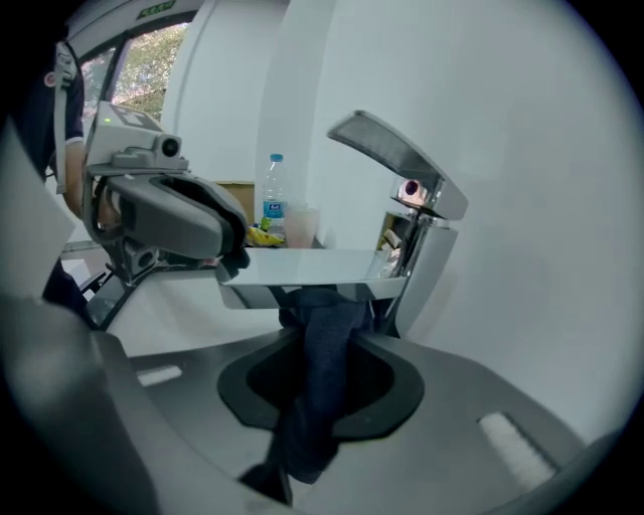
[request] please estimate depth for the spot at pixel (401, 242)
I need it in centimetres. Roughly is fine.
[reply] 9
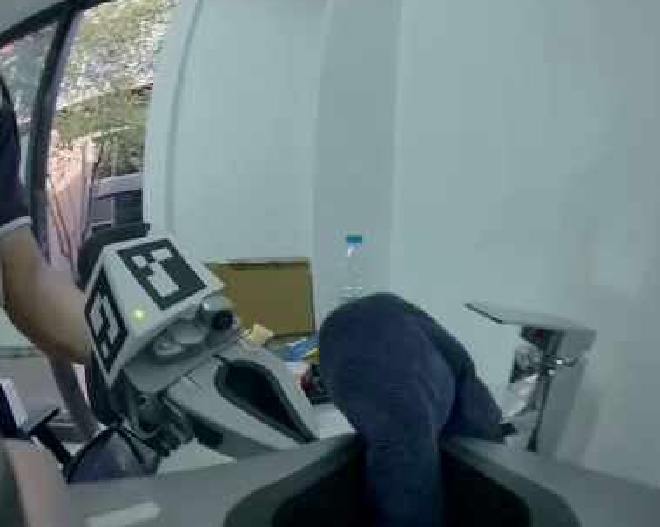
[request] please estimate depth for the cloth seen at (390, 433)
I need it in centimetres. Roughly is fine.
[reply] 8
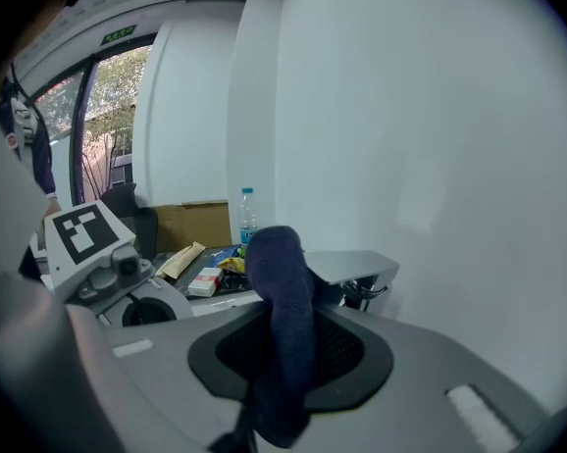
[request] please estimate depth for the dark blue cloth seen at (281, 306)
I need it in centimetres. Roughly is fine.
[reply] 9
